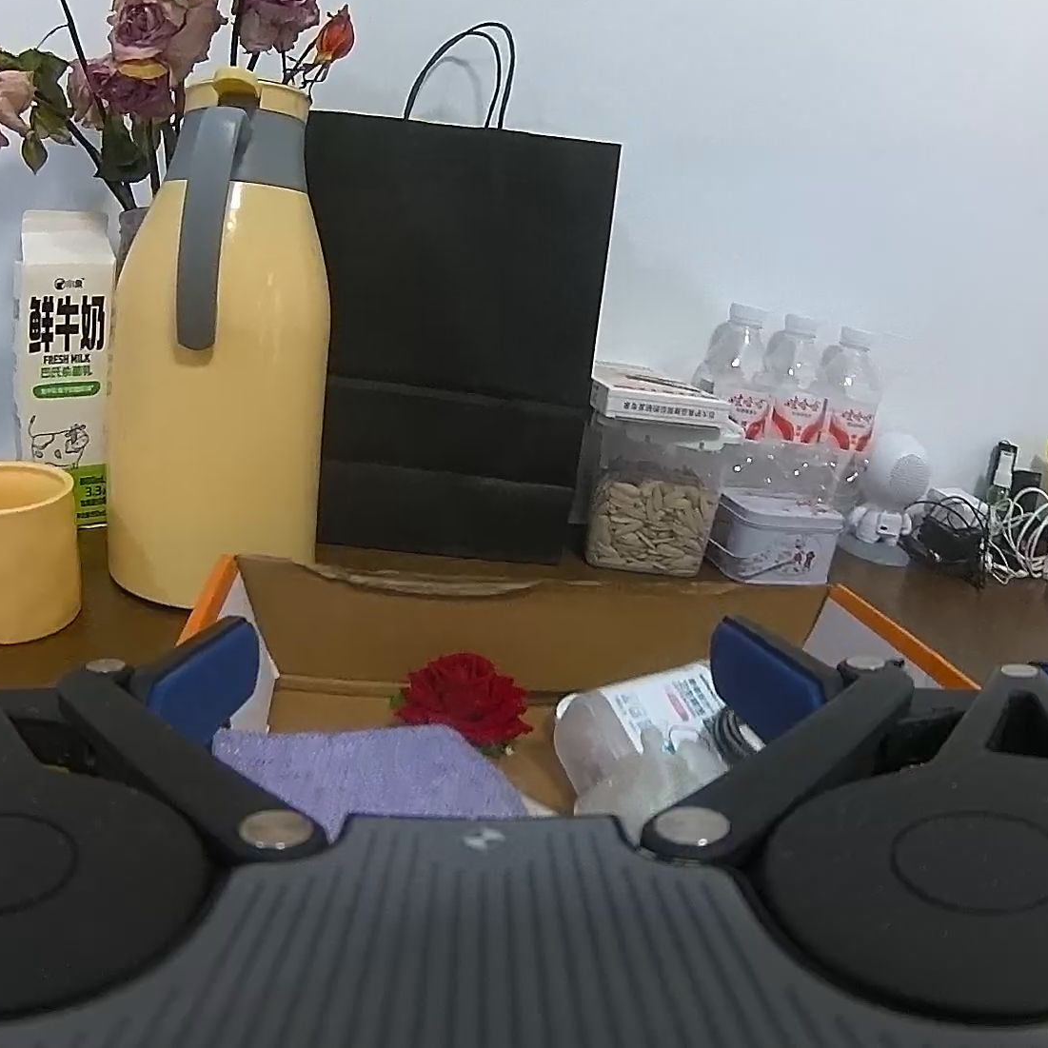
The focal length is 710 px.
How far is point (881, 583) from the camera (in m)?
0.585
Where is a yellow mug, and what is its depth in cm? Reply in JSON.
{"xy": [1, 549], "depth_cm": 29.9}
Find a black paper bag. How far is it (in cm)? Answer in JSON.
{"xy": [453, 345], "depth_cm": 52.0}
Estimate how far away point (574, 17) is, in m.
0.566
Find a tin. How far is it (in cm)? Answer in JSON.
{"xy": [777, 549], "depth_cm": 55.2}
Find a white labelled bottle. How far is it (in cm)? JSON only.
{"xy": [643, 711], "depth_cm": 26.2}
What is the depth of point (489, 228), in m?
0.504
